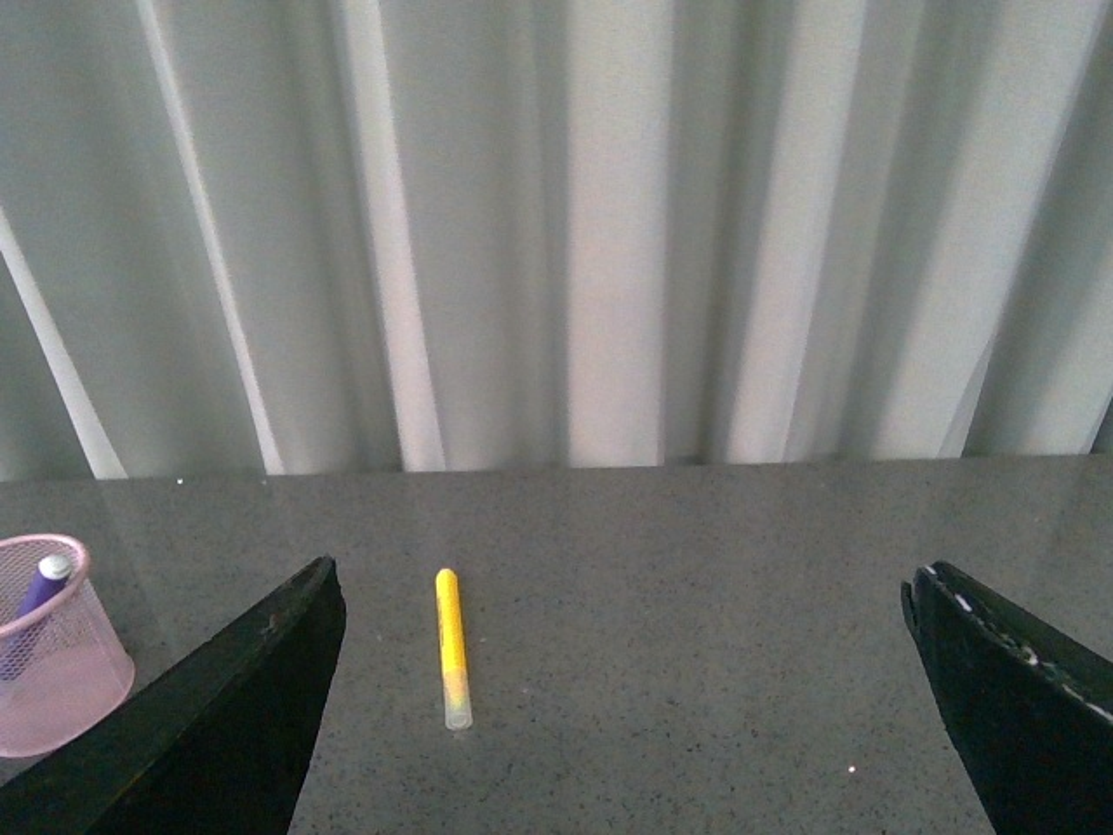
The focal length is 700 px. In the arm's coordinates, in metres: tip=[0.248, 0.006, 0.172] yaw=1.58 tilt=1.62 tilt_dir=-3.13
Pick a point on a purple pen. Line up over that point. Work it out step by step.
Purple pen: pixel (53, 574)
Going straight down, the gripper lands: below the picture
Error right in the picture ≈ -0.309 m
Error up in the picture ≈ 0.236 m
Picture right, in the arm's axes = (cos(yaw), sin(yaw)) = (cos(1.58), sin(1.58)) = (-0.009, 1.000)
Picture up, in the arm's axes = (-sin(yaw), cos(yaw)) = (-1.000, -0.009)
Move = error right × picture right + error up × picture up = -0.309 × (-0.009, 1.000) + 0.236 × (-1.000, -0.009) = (-0.233, -0.311) m
Target = tip + move = (0.248, 0.006) + (-0.233, -0.311) = (0.015, -0.305) m
Distance to move = √((-0.233)² + (-0.311)²) = 0.389 m
Lined up before the move (within 0.02 m)? 0.389 ≥ 0.02, so no
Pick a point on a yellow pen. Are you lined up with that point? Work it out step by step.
Yellow pen: pixel (454, 661)
Going straight down, the gripper lands: below the picture
Error right in the picture ≈ -0.084 m
Error up in the picture ≈ 0.251 m
Picture right, in the arm's axes = (cos(yaw), sin(yaw)) = (cos(1.58), sin(1.58)) = (-0.009, 1.000)
Picture up, in the arm's axes = (-sin(yaw), cos(yaw)) = (-1.000, -0.009)
Move = error right × picture right + error up × picture up = -0.084 × (-0.009, 1.000) + 0.251 × (-1.000, -0.009) = (-0.250, -0.086) m
Target = tip + move = (0.248, 0.006) + (-0.250, -0.086) = (-0.002, -0.080) m
Distance to move = √((-0.250)² + (-0.086)²) = 0.264 m
Lined up (within 0.02 m)? 0.264 ≥ 0.02, so no
